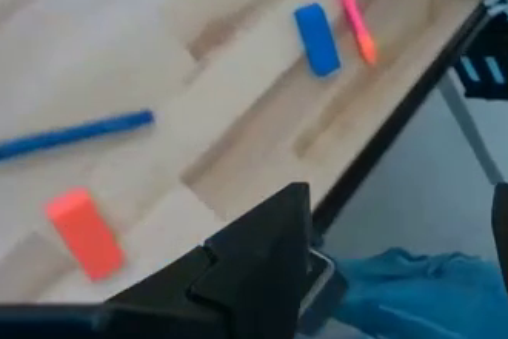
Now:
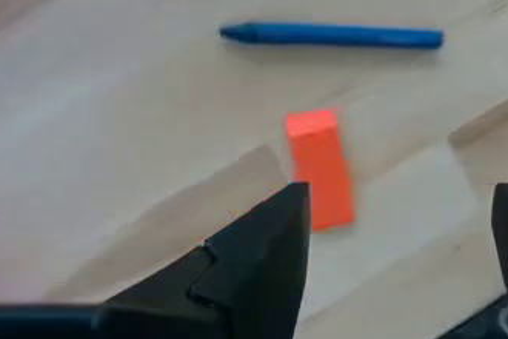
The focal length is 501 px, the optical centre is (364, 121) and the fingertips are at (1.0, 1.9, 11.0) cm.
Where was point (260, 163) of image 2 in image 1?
[34, 245]
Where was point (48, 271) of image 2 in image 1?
out of view
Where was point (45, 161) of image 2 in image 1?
out of view
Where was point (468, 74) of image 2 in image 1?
[181, 130]
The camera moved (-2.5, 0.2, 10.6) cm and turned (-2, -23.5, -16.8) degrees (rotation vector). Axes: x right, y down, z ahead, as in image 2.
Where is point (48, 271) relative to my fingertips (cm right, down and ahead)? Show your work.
Match in image 1: out of view, so can't triangulate
Depth ≈ 19.5 cm
Right of the camera ≈ -12.5 cm
Down from the camera ≈ 5.9 cm
Offset = (right, down, depth) - fingertips = (-12.5, 5.9, 19.5) - (1.0, 1.9, 11.0) = (-13.5, 4.0, 8.5) cm
Between the fingers? no
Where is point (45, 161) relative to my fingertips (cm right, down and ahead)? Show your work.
Match in image 1: out of view, so can't triangulate
Depth ≈ 18.6 cm
Right of the camera ≈ -12.0 cm
Down from the camera ≈ 1.5 cm
Offset = (right, down, depth) - fingertips = (-12.0, 1.5, 18.6) - (1.0, 1.9, 11.0) = (-13.0, -0.4, 7.6) cm
Between the fingers? no
